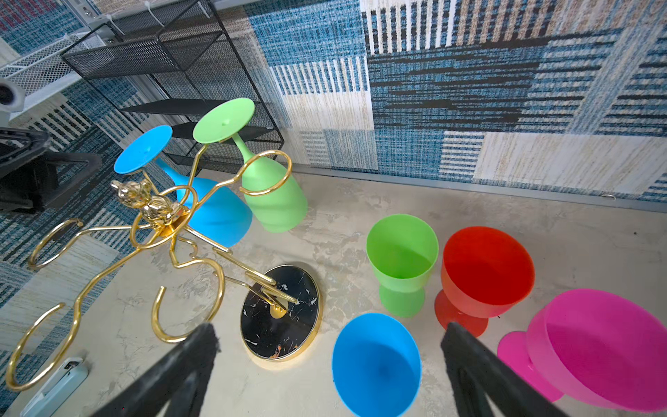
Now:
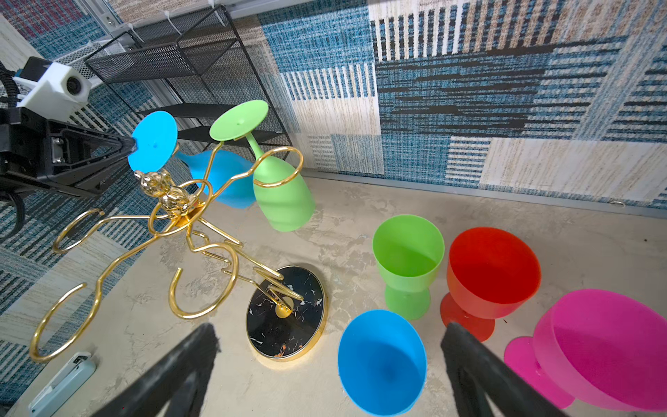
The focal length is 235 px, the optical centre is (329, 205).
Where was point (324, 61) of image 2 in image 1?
[315, 54]
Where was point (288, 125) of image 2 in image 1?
[280, 120]
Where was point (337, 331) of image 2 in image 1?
[332, 330]
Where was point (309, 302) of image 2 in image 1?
[303, 302]
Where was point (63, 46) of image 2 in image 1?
[38, 39]
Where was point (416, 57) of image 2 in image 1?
[409, 50]
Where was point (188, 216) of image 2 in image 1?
[172, 225]
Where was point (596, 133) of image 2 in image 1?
[589, 127]
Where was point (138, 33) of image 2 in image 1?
[118, 24]
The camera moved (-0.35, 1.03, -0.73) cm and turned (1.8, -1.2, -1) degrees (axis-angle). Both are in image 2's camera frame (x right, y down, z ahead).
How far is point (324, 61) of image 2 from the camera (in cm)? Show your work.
In image 1: (315, 54)
Lens distortion: small, but non-square pixels can throw off triangulation
Depth by eye ≈ 45.8 cm
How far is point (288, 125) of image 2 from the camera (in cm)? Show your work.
In image 1: (280, 120)
Lens distortion: small
With the camera's turn undone = (280, 120) rotated by (-1.8, 1.2, 1) degrees = (287, 128)
Disparity in y = 128 − 125 = 3 px, too small to triangulate
Depth by eye ≈ 61.9 cm
